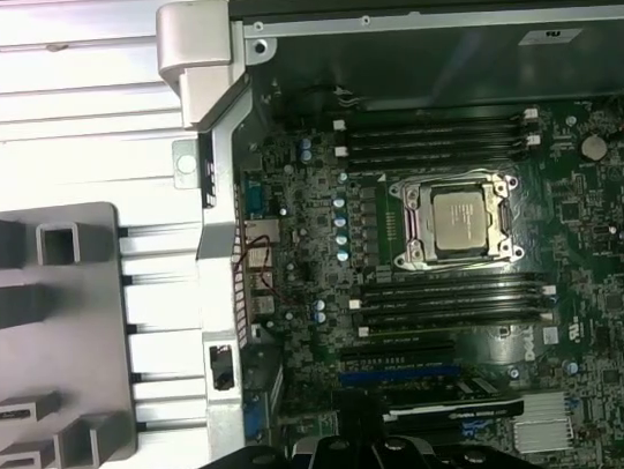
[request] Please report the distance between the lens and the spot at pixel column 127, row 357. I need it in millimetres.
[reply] That's 371 millimetres.
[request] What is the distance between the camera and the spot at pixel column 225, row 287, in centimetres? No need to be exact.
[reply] Roughly 21 centimetres.
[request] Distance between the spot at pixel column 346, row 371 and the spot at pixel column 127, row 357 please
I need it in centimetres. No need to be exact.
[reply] I get 18 centimetres.
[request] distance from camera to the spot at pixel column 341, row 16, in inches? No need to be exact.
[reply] I'd estimate 8 inches.
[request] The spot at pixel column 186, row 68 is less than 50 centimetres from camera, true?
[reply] Yes
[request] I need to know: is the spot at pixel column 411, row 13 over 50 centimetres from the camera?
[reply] No
